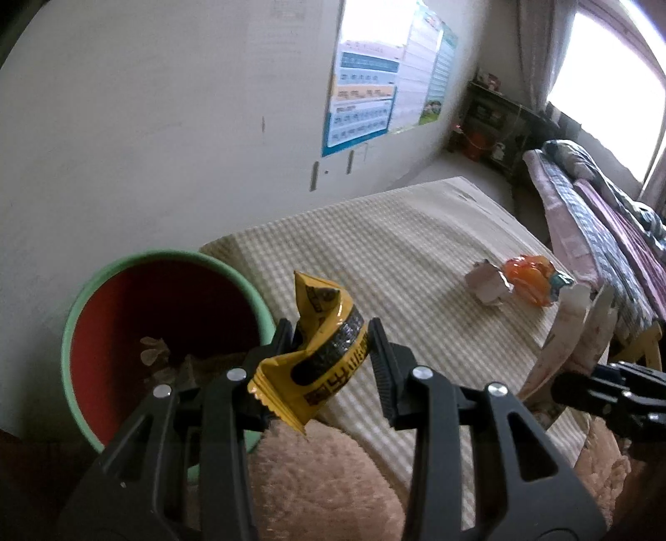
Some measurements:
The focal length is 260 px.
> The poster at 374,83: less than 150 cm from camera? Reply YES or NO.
YES
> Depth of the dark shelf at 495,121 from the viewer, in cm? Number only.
179.4
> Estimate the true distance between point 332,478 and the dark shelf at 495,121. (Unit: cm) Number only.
272.8
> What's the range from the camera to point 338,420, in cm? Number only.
18.3
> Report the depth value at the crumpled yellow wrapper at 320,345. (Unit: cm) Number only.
8.4
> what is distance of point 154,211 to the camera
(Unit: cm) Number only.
32.6
